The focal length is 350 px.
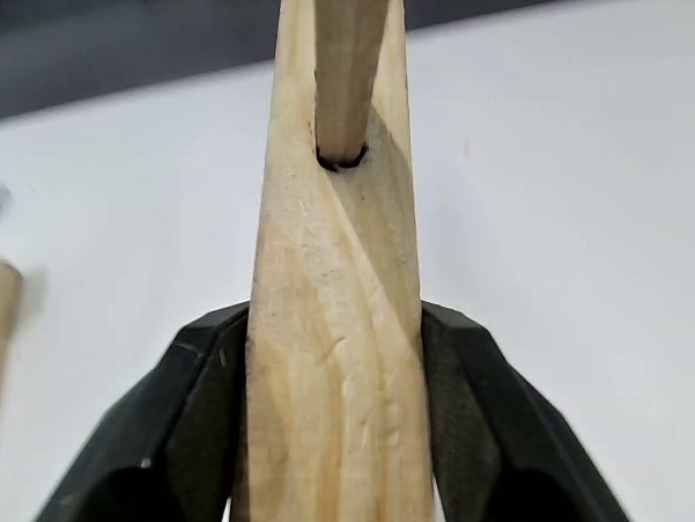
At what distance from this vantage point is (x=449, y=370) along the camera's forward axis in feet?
0.225

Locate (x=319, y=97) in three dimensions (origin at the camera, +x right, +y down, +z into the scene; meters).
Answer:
(-0.006, -0.033, 0.073)

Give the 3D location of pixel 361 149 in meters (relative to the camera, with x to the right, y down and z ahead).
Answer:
(0.003, -0.028, 0.092)

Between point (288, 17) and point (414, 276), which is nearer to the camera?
point (414, 276)

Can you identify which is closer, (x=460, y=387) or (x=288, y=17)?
(x=460, y=387)

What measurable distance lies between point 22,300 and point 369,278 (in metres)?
0.238

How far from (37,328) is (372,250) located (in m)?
0.216

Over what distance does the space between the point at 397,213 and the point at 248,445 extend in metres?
0.062

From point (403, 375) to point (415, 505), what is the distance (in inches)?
0.98

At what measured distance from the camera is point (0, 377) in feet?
0.561

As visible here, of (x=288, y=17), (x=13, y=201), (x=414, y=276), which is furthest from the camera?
(x=13, y=201)

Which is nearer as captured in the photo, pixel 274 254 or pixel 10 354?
pixel 274 254

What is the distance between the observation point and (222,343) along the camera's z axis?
0.225ft

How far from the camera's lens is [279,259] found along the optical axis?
8.2 centimetres

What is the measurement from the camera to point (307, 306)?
3.08 inches

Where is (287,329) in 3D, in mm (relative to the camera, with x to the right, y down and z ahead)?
(-13, 15, 77)

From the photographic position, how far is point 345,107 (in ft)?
0.242

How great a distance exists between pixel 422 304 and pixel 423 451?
1.28 inches

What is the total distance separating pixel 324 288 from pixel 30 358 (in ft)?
0.649

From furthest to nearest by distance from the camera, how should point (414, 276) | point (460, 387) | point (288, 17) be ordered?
1. point (288, 17)
2. point (414, 276)
3. point (460, 387)

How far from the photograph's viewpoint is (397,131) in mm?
96

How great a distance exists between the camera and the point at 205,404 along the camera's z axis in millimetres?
60

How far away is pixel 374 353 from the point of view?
0.075 m
